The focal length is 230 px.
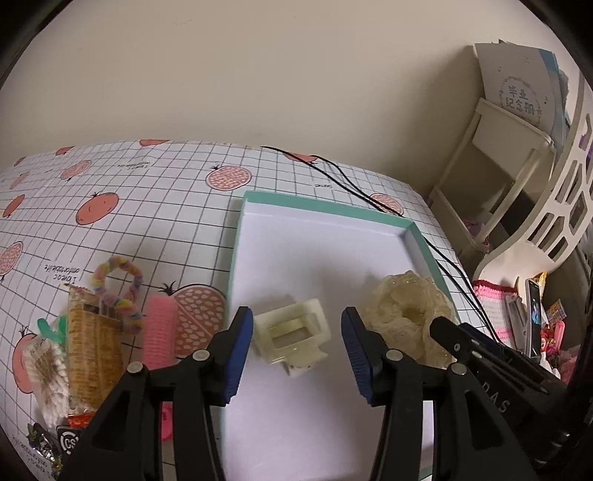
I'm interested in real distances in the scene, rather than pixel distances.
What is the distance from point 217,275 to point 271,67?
1.228 feet

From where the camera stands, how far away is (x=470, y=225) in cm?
43.7

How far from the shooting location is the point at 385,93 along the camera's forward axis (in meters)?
0.339

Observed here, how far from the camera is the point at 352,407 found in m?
0.146

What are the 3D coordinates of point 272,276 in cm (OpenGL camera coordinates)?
(-2.1, -2.1, -21.0)

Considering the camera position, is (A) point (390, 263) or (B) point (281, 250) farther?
(A) point (390, 263)

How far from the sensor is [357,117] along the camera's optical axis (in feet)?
1.252

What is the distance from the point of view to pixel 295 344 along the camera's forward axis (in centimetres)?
14.8

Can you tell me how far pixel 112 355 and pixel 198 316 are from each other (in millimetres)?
81

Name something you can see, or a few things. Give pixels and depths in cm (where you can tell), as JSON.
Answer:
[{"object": "woven-look packet", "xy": [93, 352]}, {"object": "fruit-print grid tablecloth", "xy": [148, 207], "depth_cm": 23.4}, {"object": "teal-edged box", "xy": [423, 246], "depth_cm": 26.5}]

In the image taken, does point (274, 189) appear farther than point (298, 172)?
No

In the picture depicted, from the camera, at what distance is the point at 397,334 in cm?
16.9

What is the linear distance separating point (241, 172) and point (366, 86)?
29.6 cm

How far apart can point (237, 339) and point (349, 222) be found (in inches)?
9.10

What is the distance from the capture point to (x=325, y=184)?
352 millimetres

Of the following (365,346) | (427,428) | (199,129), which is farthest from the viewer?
(199,129)

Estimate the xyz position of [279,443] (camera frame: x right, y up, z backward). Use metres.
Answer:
(-0.011, -0.132, -0.118)

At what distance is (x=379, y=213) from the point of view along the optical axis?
11.05 inches
